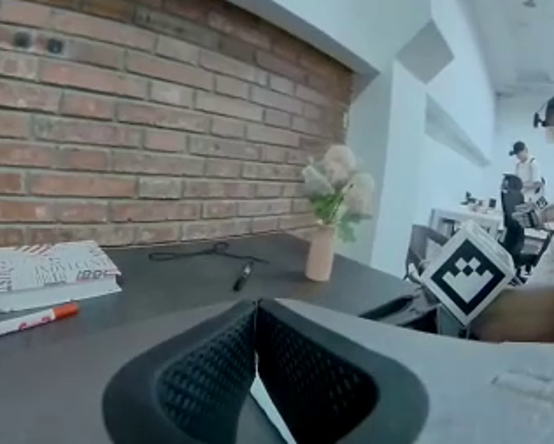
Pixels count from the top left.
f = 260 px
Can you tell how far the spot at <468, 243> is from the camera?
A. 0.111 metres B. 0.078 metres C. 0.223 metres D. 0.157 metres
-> C.
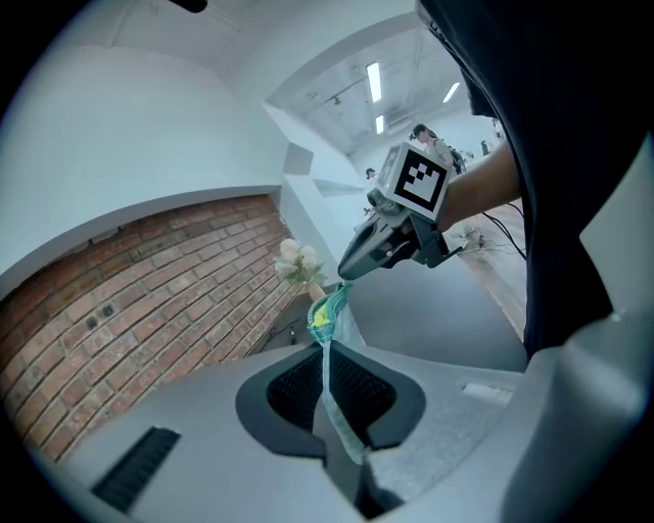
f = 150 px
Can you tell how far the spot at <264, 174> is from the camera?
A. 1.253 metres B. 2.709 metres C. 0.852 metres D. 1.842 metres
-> C.
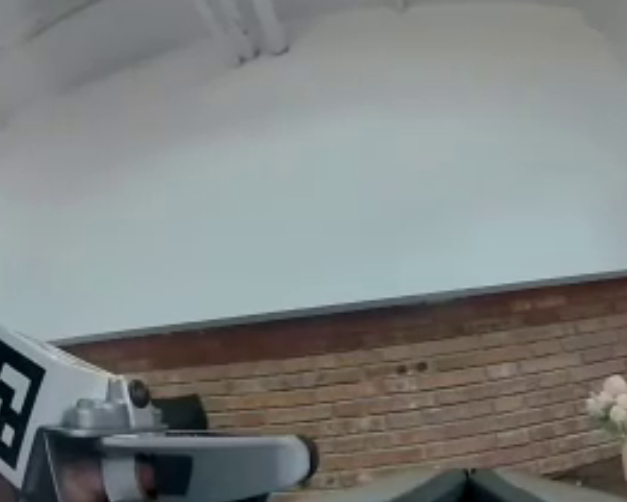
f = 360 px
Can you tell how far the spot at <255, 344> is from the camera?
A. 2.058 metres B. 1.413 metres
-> B.
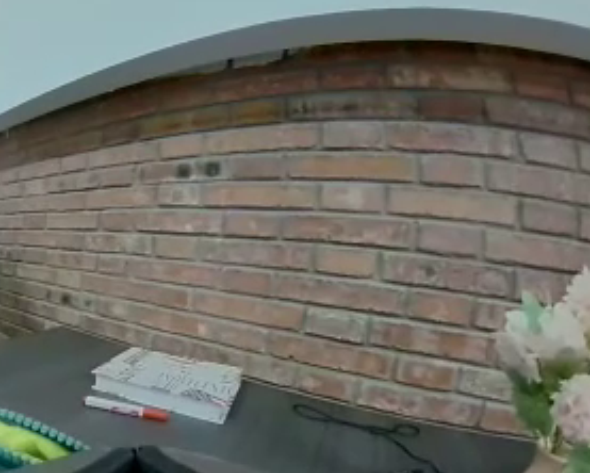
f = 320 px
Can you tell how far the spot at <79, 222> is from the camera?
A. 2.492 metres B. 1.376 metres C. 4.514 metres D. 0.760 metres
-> D.
